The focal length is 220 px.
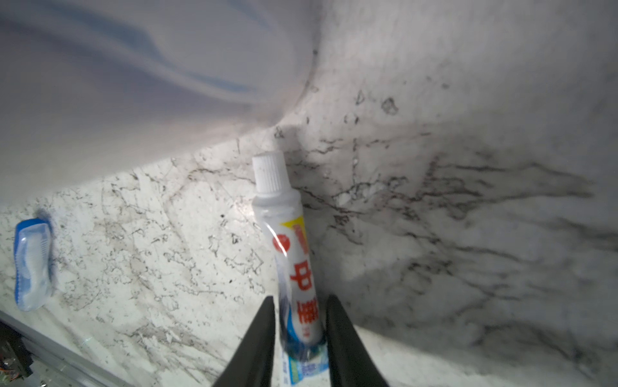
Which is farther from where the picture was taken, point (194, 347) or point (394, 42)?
point (194, 347)

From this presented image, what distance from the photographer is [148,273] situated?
0.449 feet

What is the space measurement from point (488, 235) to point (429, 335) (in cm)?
4.3

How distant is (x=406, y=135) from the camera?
6.9cm

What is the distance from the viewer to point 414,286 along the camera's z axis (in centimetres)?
8.0

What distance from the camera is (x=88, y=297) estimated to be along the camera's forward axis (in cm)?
17.4

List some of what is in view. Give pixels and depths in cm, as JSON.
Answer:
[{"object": "small white toothpaste tube", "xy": [290, 233], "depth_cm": 7.4}]

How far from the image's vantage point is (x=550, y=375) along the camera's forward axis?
0.073 m

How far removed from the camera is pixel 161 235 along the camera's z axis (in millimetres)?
122

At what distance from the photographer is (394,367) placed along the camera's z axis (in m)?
0.093

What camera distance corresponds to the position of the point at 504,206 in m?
0.065

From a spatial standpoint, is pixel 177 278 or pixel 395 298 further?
pixel 177 278

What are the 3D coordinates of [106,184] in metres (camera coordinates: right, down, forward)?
(-0.113, -0.001, 0.125)

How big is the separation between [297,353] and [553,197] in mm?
93

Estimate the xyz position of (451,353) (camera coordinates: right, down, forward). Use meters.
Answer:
(0.058, 0.059, 0.082)

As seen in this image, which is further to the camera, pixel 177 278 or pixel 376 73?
pixel 177 278

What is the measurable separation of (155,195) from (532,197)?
6.02 inches

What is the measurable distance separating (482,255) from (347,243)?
4.4cm
